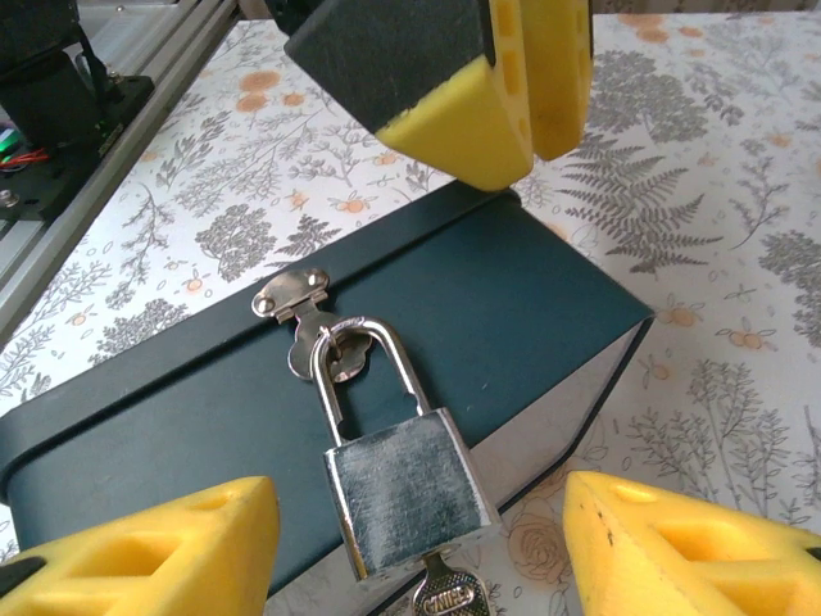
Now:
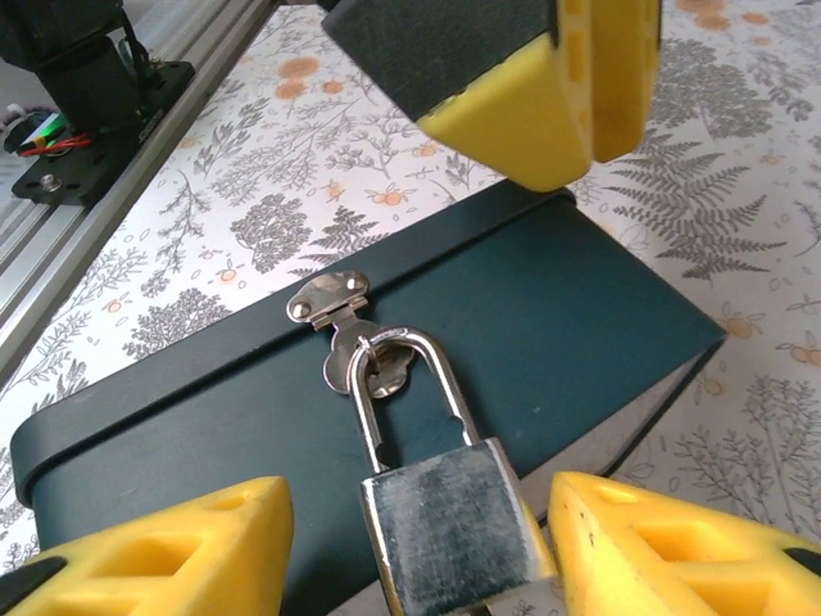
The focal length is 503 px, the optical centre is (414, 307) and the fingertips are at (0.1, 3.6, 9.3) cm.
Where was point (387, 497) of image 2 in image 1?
[347, 464]
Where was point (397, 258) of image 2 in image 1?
[355, 255]
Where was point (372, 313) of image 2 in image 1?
[333, 306]
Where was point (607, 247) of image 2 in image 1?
[545, 239]
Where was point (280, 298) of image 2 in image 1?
[245, 296]
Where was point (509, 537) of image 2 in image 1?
[458, 492]
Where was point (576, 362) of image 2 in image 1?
[519, 342]
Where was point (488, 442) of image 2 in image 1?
[438, 411]
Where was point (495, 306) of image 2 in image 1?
[446, 295]
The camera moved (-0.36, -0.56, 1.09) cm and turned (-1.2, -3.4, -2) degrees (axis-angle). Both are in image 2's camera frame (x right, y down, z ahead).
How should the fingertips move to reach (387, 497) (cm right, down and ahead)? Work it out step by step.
In image 1: (347, 464)
Lens distortion: small
Corrected for the turn = (347, 464) rotated by (1.2, 3.4, 2) degrees = (372, 450)
Parallax in y = 450 - 497 = -47 px
Pixels from centre = 450 - 307 = 143 px
Depth = (focal length * move down - pixels from centre * move ahead) / parallax = (503 * (-0.56) - 143 * 1.09) / (-47) = (-281.68 - 155.87) / (-47) = -437.55 / (-47) = 9.3 cm
Right of the camera = (x - centre x) * depth / focal length = (387 - 414) * 9.3 / 503 = -0.5 cm
Down from the camera = (y - centre y) * depth / focal length = (497 - 307) * 9.3 / 503 = 3.5 cm
Offset = (right, down, depth) - fingertips = (-0.5, 3.5, 9.3) - (0.1, 3.6, 9.3) = (-0.6, -0.1, 0.0) cm
If I closed now, would that point be between the fingertips? yes
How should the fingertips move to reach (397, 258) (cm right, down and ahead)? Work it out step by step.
In image 1: (355, 255)
Lens distortion: small
Corrected for the turn = (355, 255) rotated by (1.2, 3.4, 2) degrees = (387, 243)
Parallax in y = 243 - 258 = -15 px
Pixels from centre = 243 - 307 = -64 px
Depth = (focal length * move down - pixels from centre * move ahead) / parallax = (503 * (-0.56) - (-64) * 1.09) / (-15) = (-281.68 - (-69.76)) / (-15) = -211.92 / (-15) = 14.1 cm
Right of the camera = (x - centre x) * depth / focal length = (397 - 414) * 14.1 / 503 = -0.5 cm
Down from the camera = (y - centre y) * depth / focal length = (258 - 307) * 14.1 / 503 = -1.4 cm
Offset = (right, down, depth) - fingertips = (-0.5, -1.4, 14.1) - (0.1, 3.6, 9.3) = (-0.6, -5.0, 4.8) cm
If I closed now, would that point be between the fingertips? no
